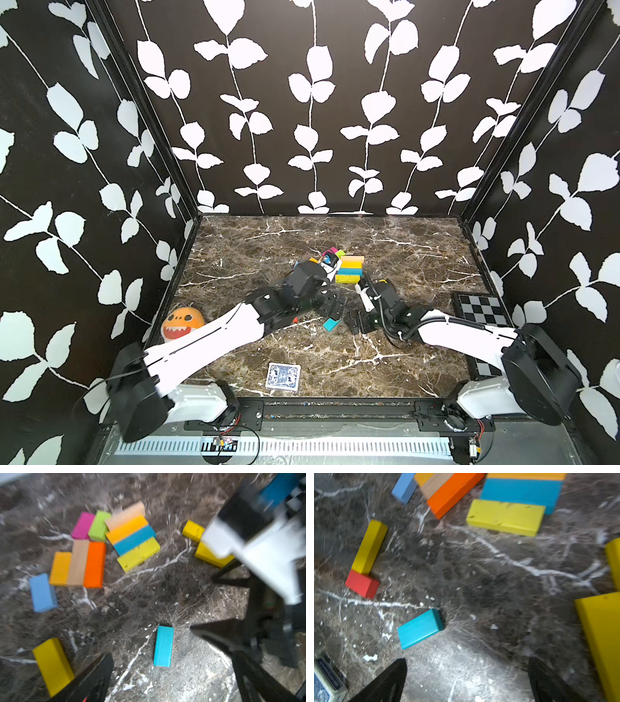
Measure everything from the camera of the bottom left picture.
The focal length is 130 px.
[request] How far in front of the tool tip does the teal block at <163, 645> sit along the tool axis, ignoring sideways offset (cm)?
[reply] Approximately 9.3 cm
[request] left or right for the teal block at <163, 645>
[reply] Left
